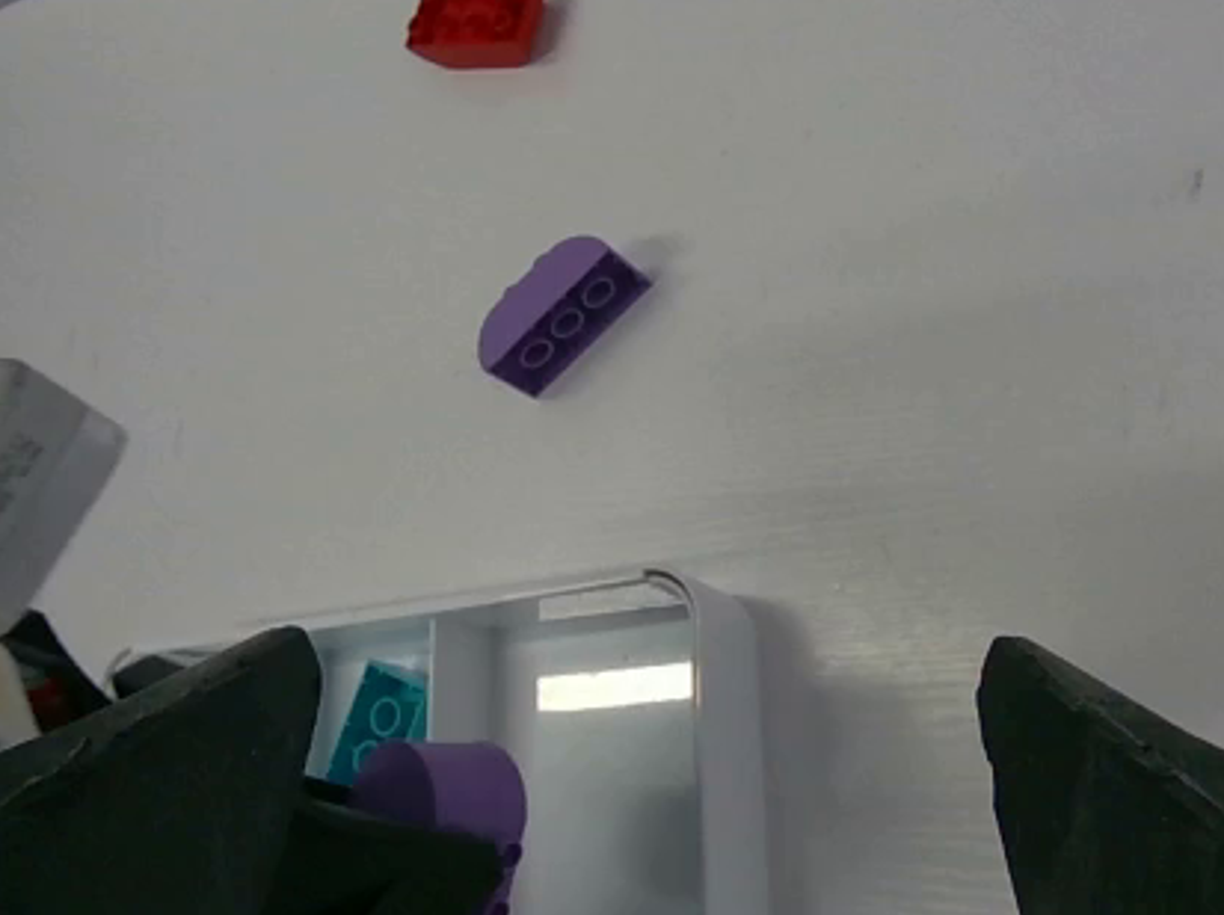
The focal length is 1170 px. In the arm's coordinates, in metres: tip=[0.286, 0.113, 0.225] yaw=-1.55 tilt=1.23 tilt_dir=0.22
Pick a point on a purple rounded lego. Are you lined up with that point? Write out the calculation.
Purple rounded lego: pixel (564, 312)
Going straight down, the gripper lands at: (1046, 783)
Gap right in the image ≈ -0.147 m
Gap up in the image ≈ 0.169 m
Image right, in the arm's axes = (cos(yaw), sin(yaw)) = (cos(-1.55), sin(-1.55)) = (0.021, -1.000)
Image up, in the arm's axes = (-sin(yaw), cos(yaw)) = (1.000, 0.021)
Move = gap right · image right + gap up · image up = -0.147 · (0.021, -1.000) + 0.169 · (1.000, 0.021) = (0.166, 0.151) m
New position = tip + move = (0.286, 0.113) + (0.166, 0.151) = (0.452, 0.264) m
Length of the move = √(0.166² + 0.151²) = 0.224 m
Lined up (within 0.02 m)? 0.224 ≥ 0.02, so no
